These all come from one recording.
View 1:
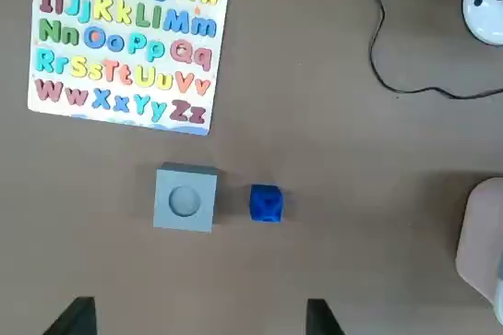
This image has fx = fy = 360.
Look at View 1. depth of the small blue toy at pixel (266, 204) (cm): 54.7
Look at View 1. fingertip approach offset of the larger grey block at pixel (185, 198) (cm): 39.5
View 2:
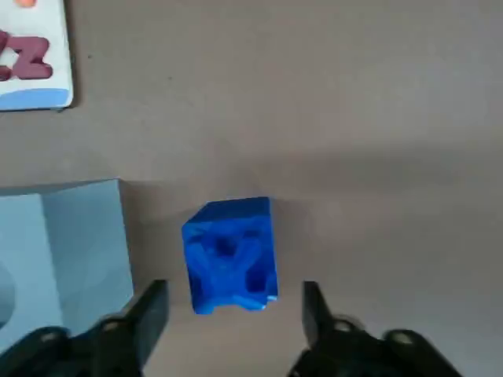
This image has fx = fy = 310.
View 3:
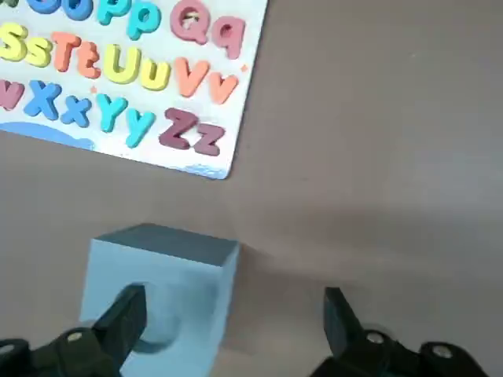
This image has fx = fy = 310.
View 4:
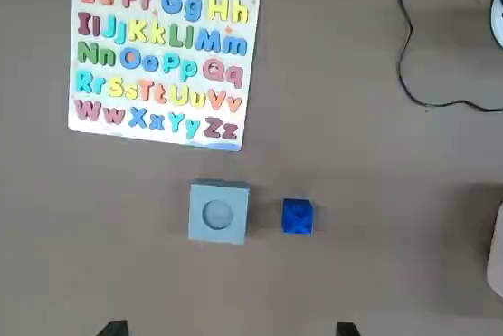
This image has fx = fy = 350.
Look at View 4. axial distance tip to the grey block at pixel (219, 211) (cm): 40.6
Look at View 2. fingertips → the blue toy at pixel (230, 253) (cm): 2.4
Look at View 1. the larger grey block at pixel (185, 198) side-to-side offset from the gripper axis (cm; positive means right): -5.4
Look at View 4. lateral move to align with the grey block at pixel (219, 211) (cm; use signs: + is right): -5.2
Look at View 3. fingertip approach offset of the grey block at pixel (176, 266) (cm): 4.0
